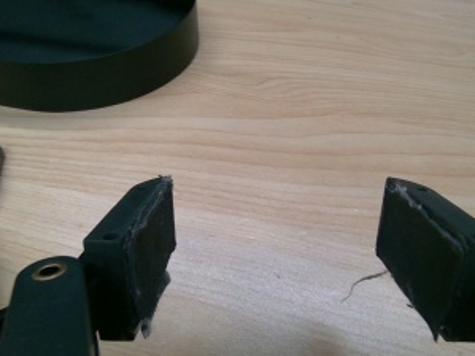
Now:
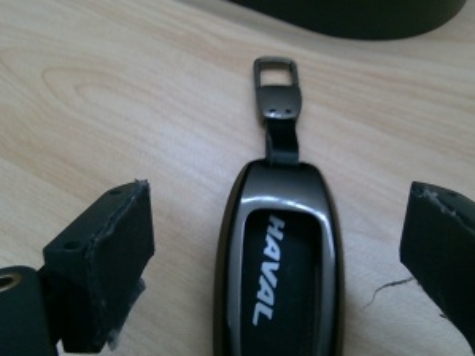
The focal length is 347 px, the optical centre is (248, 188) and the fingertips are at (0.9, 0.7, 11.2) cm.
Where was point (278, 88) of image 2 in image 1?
out of view
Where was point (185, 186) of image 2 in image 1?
out of view
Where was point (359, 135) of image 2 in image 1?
[60, 202]
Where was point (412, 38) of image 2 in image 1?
[134, 100]
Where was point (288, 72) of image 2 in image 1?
out of view
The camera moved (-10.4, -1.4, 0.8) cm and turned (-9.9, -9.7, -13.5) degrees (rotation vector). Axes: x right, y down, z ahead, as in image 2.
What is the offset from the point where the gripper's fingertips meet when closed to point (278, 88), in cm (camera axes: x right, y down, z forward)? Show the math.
Match in image 1: out of view, so can't triangulate
Depth by eye ≈ 15.5 cm
Right of the camera = (x - centre x) × depth / focal length = (278 - 248) × 15.5 / 347 = 1.3 cm
Down from the camera = (y - centre y) × depth / focal length = (88 - 188) × 15.5 / 347 = -4.5 cm
Offset = (right, down, depth) - fingertips = (1.3, -4.5, 15.5) - (0.9, 0.7, 11.2) = (0.4, -5.2, 4.3) cm
Between the fingers? no
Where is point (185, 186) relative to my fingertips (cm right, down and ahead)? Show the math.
Match in image 1: out of view, so can't triangulate
Depth by eye ≈ 14.1 cm
Right of the camera = (x - centre x) × depth / focal length = (185 - 248) × 14.1 / 347 = -2.6 cm
Down from the camera = (y - centre y) × depth / focal length = (186 - 188) × 14.1 / 347 = -0.1 cm
Offset = (right, down, depth) - fingertips = (-2.6, -0.1, 14.1) - (0.9, 0.7, 11.2) = (-3.5, -0.8, 2.9) cm
Between the fingers? no
